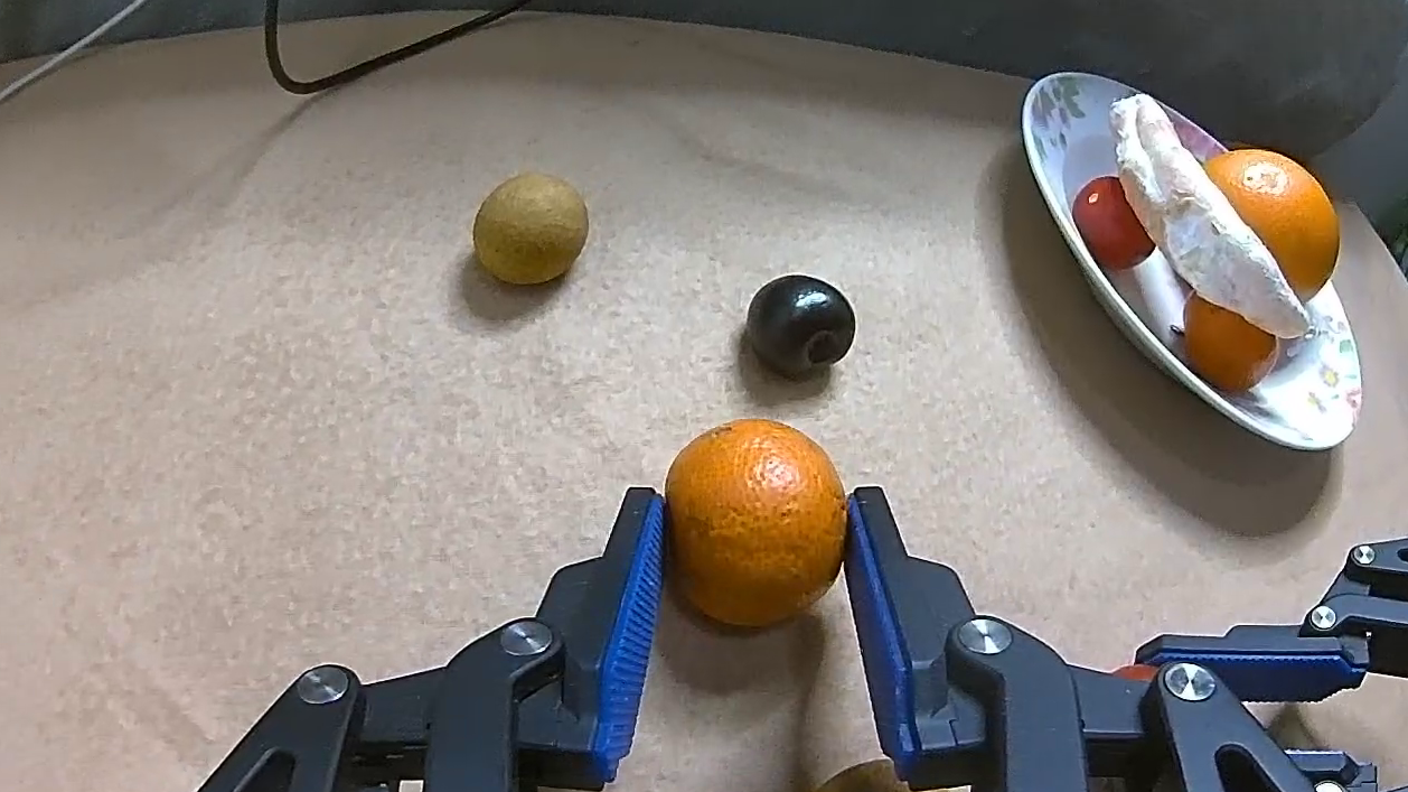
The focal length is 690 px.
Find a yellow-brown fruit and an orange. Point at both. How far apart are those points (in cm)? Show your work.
Yellow-brown fruit: pixel (532, 227), depth ≈ 14.3 cm
Orange: pixel (756, 524), depth ≈ 10.5 cm
Gap across the image ≈ 7.1 cm
Depth gap = 14.3 − 10.5 = 3.8 cm
Straight-line distance = √(gap across the image² + depth gap²) = √(7.1² + 3.8²) = 8.1 cm
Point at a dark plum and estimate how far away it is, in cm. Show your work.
Location: (800, 326)
Edges: (759, 365), (836, 288)
Apparent span = √((836 − 759)² + (365 − 288)²) = 109 px
Real span ≈ 2.4 cm
Depth = focal length × real span ÷ apparent span = 690 × 2.4 ÷ 109 = 15.2 cm
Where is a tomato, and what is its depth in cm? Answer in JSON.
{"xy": [1111, 222], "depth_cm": 20.8}
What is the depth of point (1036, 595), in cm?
14.3
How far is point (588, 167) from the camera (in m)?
0.18
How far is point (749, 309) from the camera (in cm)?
15.9
